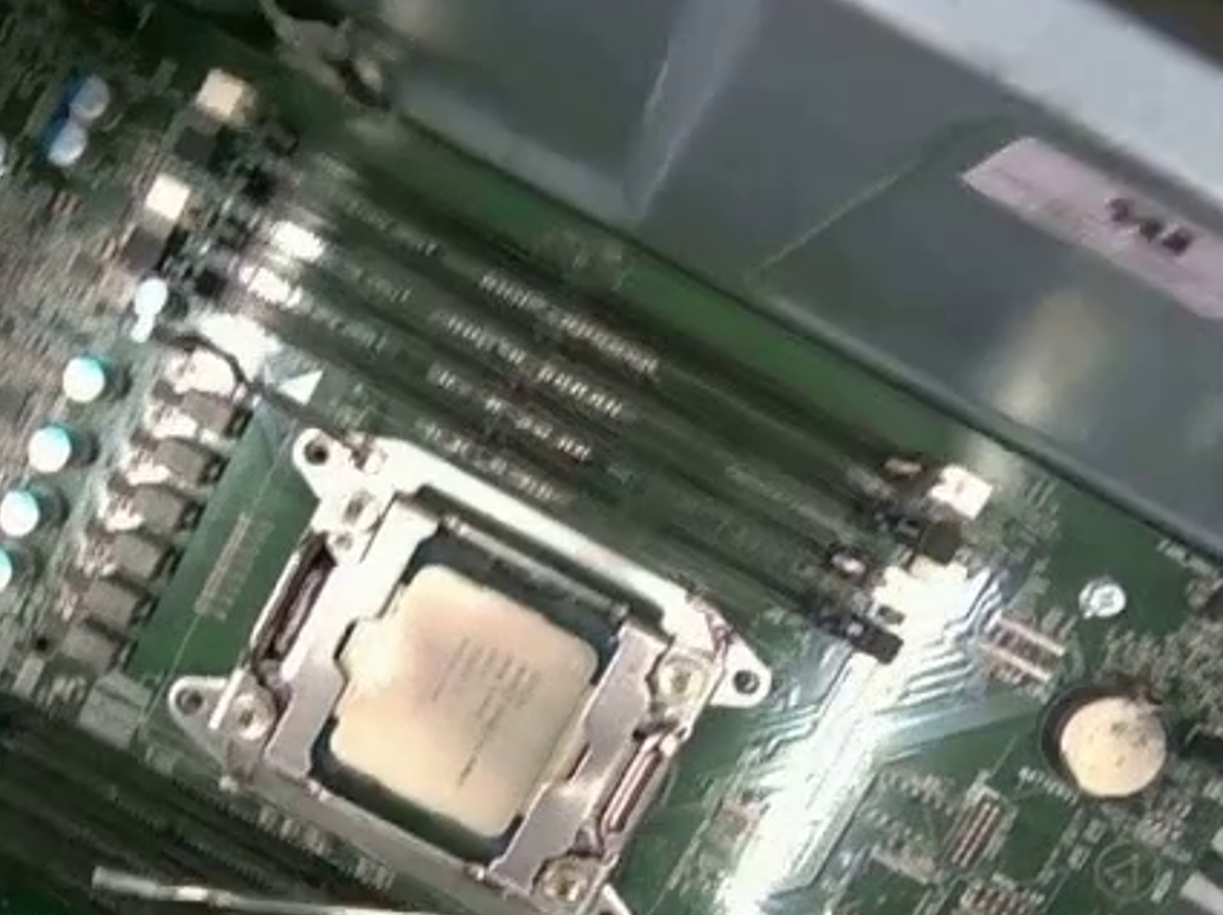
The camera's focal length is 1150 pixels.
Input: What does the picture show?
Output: A close-up of a green computer motherboard with a processor in its metal socket, long dark memory slots beside it, a round coin battery and a grey panel along the top right.
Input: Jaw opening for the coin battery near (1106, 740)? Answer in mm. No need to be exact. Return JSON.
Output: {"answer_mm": 23}
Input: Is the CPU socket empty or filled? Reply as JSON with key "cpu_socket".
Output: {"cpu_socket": "filled"}
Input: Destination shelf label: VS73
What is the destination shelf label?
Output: The destination shelf label is VS73.
